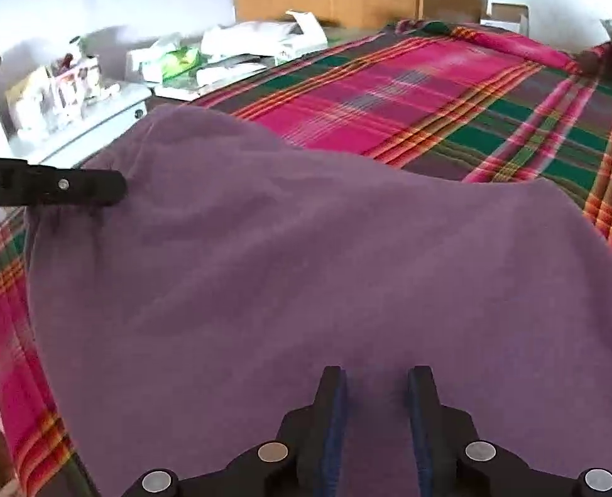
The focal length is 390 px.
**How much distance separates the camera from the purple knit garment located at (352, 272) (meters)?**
~0.154 meters

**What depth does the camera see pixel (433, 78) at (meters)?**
~0.354 meters

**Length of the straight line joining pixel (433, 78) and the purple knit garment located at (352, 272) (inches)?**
~11.5 inches

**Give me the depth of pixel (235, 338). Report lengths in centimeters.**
~14.3 centimeters

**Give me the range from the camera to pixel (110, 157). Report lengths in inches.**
~9.7 inches

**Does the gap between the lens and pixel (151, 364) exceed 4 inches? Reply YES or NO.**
YES

